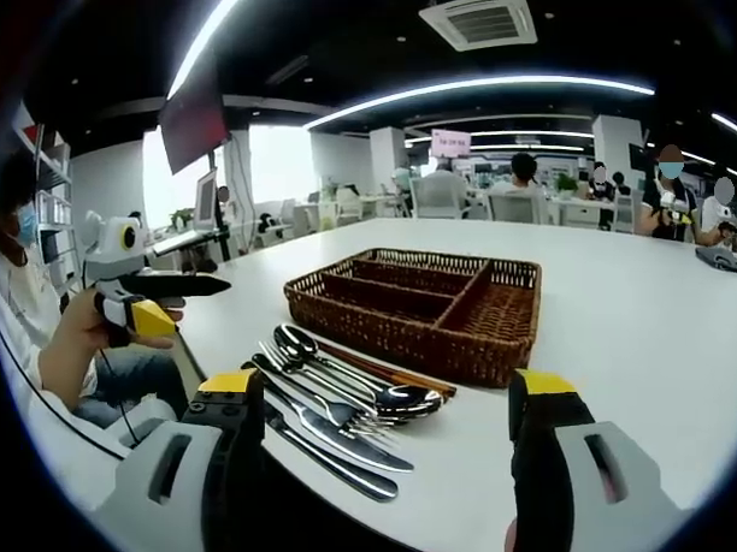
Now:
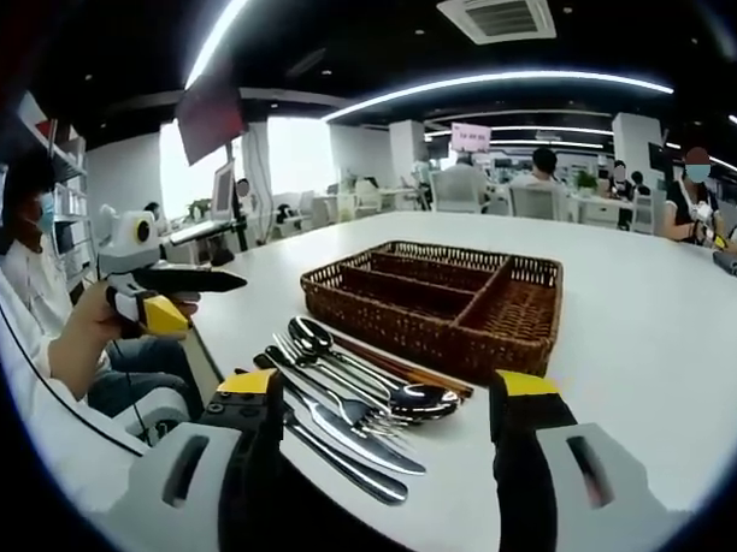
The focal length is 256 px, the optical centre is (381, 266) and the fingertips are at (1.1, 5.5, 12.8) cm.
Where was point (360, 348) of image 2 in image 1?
[344, 353]
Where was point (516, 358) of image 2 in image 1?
[495, 358]
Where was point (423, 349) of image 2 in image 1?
[405, 352]
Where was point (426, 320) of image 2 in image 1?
[407, 324]
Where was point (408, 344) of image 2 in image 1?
[391, 348]
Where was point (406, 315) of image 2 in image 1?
[388, 320]
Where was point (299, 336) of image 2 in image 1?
[284, 343]
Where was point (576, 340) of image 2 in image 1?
[556, 339]
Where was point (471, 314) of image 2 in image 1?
[451, 317]
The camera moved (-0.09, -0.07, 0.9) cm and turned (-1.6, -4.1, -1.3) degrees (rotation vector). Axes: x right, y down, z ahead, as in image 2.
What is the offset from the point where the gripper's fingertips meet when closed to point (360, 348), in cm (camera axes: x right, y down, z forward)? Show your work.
Match in image 1: (344, 353)
Lens distortion: small
With the camera's turn undone = (344, 353) rotated by (1.6, 4.1, 1.3) degrees = (361, 344)
Shift in y = 344 - 348 = -4 px, too small to triangulate
Depth by eye ≈ 28.1 cm
Right of the camera ≈ -2.4 cm
Down from the camera ≈ 9.4 cm
Offset = (right, down, depth) - fingertips = (-2.4, 9.4, 28.1) - (1.1, 5.5, 12.8) = (-3.5, 3.9, 15.3) cm
Would closing now pinch that exact spot? no
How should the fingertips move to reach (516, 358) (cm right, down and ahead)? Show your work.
Match in image 1: (495, 358)
Lens distortion: too large to triangulate
Depth by eye ≈ 18.7 cm
Right of the camera ≈ 11.5 cm
Down from the camera ≈ 7.9 cm
Offset = (right, down, depth) - fingertips = (11.5, 7.9, 18.7) - (1.1, 5.5, 12.8) = (10.4, 2.4, 5.9) cm
Would closing now pinch that exact spot? no
